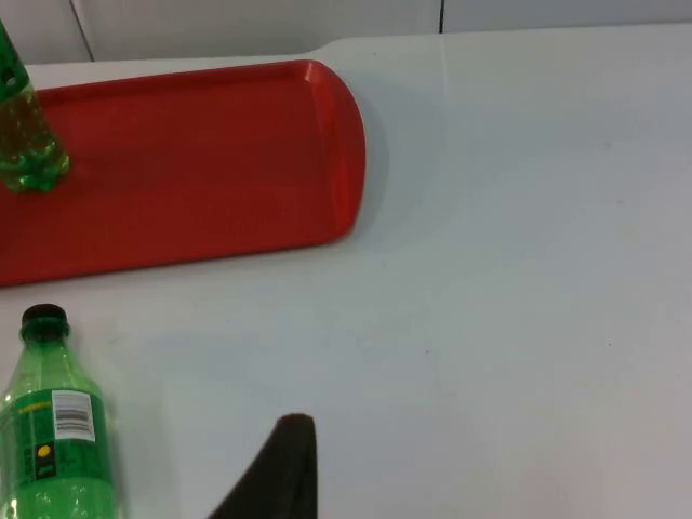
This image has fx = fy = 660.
Q: Given the surface at (117, 315) and the surface at (597, 127), return the one farther from the camera.
A: The surface at (597, 127)
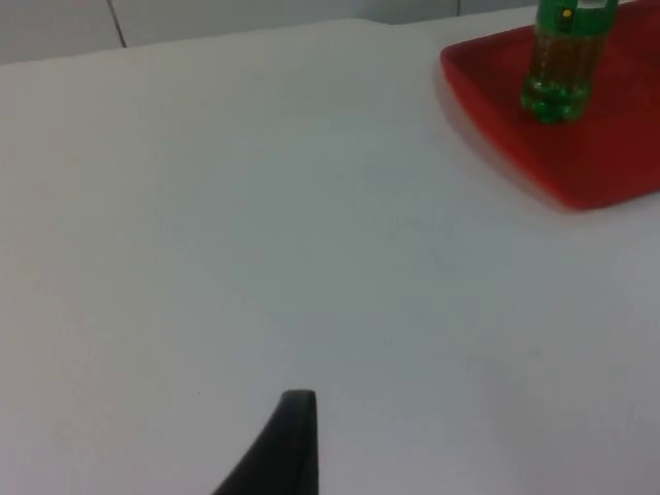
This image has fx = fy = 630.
Q: Given the surface at (135, 55) and the surface at (528, 474), return the one farther from the camera.
A: The surface at (135, 55)
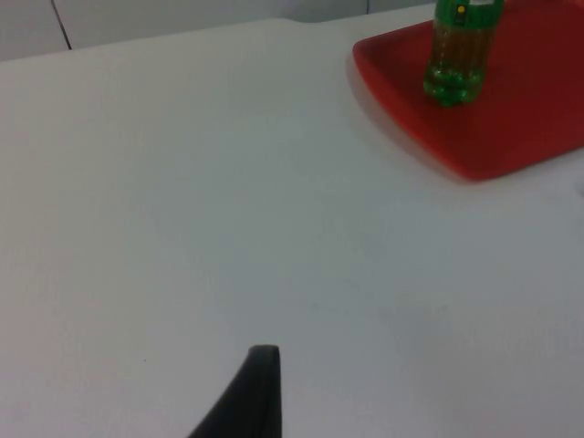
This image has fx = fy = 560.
Q: Given the surface at (393, 170) and the surface at (319, 273), return the one farther from the camera.
A: The surface at (393, 170)
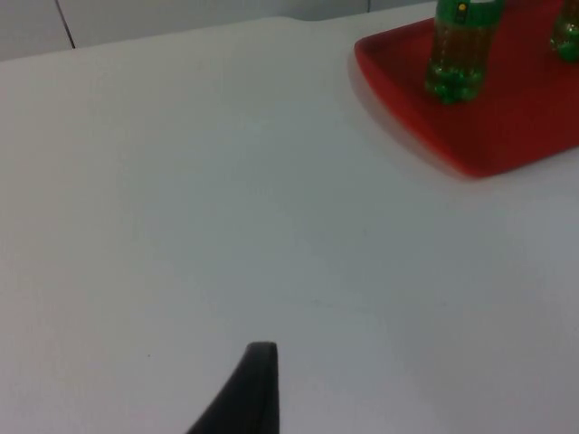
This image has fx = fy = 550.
Q: Given the surface at (99, 220) and the surface at (540, 342), return the one farther from the camera.
A: The surface at (99, 220)
